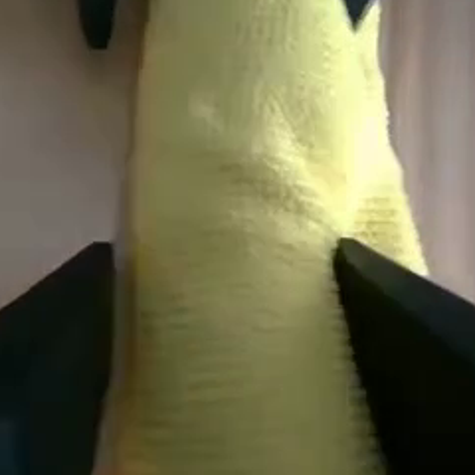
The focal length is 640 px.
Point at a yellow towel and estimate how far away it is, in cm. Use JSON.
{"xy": [264, 169], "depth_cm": 9.5}
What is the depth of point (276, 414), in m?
0.085
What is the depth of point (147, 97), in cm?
10.7
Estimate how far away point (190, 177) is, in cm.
9.7
